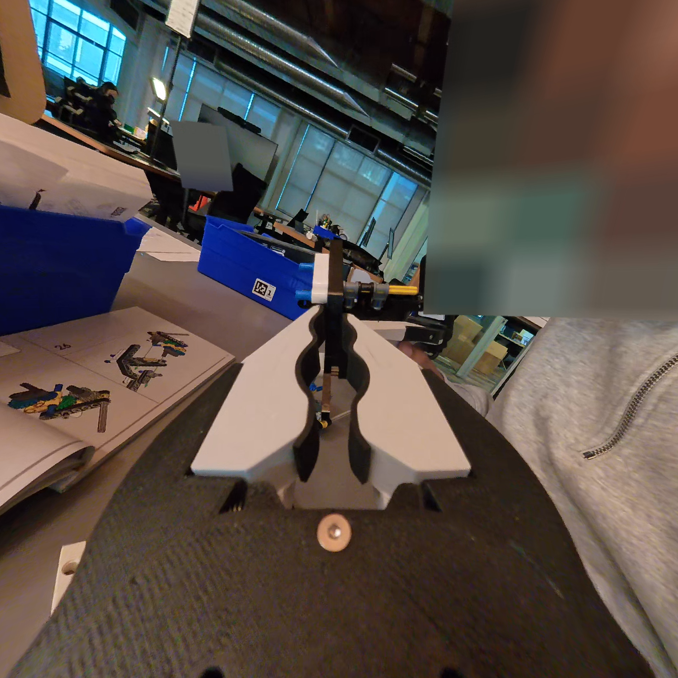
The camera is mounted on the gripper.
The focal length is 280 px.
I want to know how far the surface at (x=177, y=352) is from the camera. The camera is 28.8 centimeters from the surface at (x=177, y=352).
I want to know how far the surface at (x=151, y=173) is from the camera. The camera is 218.0 centimeters from the surface at (x=151, y=173).
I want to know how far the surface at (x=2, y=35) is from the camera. The camera is 27.2 centimeters from the surface at (x=2, y=35).
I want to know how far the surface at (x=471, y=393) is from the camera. The camera is 35.8 centimeters from the surface at (x=471, y=393).
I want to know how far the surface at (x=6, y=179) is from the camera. The camera is 15.8 centimeters from the surface at (x=6, y=179).
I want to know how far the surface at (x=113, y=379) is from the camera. The camera is 22.0 centimeters from the surface at (x=113, y=379).
